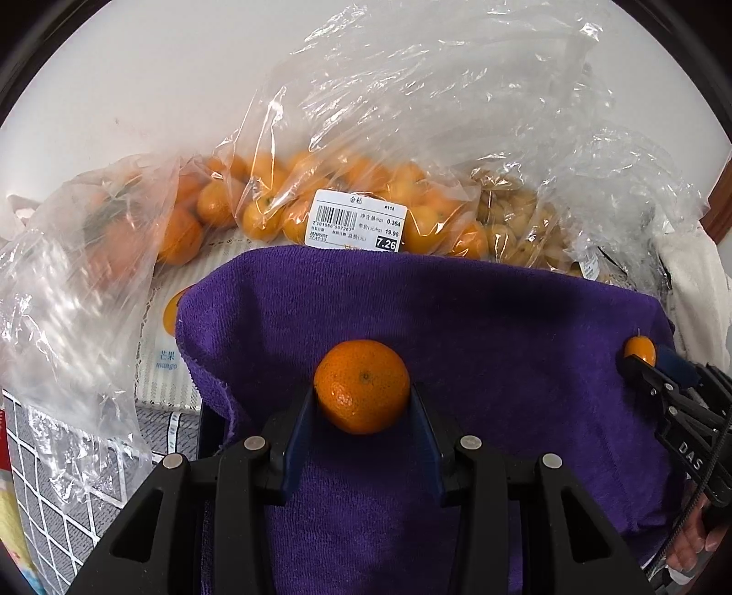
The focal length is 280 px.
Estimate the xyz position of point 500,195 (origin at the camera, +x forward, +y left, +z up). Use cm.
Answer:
(17.1, -10.0, 8.8)

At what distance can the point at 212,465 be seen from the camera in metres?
0.067

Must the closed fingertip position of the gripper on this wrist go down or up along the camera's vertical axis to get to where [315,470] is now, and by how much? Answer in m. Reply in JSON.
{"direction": "down", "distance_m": 0.035}

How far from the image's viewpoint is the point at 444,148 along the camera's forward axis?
0.165m

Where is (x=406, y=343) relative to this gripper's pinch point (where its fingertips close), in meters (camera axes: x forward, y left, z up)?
(0.013, -0.023, 0.021)

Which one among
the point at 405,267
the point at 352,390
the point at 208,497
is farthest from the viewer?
the point at 405,267

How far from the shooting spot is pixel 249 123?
0.140 metres

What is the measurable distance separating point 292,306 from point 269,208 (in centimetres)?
7.3

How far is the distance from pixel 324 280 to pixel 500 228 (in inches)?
5.03

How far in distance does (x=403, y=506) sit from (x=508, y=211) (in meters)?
0.191

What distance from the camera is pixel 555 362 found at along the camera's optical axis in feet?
0.472

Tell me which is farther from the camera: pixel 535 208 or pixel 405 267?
pixel 535 208

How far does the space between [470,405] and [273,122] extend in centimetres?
20.0

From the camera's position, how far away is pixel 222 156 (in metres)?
0.165

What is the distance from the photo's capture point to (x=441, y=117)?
0.150 metres

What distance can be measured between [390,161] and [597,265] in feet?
0.560

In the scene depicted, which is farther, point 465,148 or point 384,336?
point 465,148

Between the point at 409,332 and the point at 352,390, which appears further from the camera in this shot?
the point at 409,332

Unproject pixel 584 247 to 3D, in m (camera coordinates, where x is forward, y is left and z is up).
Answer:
(0.150, -0.160, 0.050)

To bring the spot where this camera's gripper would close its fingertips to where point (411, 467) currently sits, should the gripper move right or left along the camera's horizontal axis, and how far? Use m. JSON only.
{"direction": "right", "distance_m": 0.024}

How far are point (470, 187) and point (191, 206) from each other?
0.653ft

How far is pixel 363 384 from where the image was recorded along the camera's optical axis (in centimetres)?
10.4

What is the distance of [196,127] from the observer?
0.558 ft

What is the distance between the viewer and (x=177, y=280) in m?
0.165

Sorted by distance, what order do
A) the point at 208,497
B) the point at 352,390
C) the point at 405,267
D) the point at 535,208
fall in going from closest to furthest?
the point at 208,497, the point at 352,390, the point at 405,267, the point at 535,208

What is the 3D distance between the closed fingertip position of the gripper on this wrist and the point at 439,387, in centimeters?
4.0

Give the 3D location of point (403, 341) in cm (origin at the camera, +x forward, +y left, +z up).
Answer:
(14.3, -2.2, -1.2)
